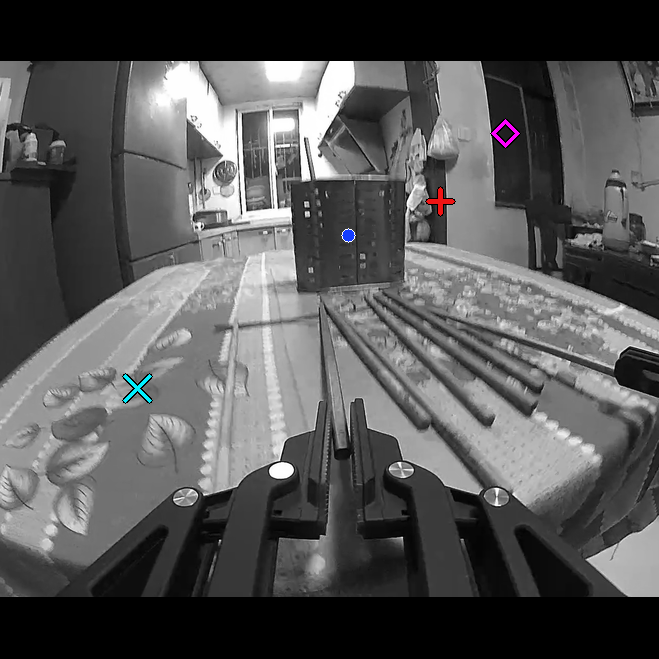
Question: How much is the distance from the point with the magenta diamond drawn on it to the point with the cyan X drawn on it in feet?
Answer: 7.3 feet

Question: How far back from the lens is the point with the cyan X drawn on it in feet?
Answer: 0.6 feet

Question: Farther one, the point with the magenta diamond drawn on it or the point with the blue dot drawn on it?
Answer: the point with the magenta diamond drawn on it

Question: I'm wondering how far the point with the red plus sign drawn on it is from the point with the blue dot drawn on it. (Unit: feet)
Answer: 4.7 feet

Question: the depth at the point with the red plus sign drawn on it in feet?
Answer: 5.0 feet

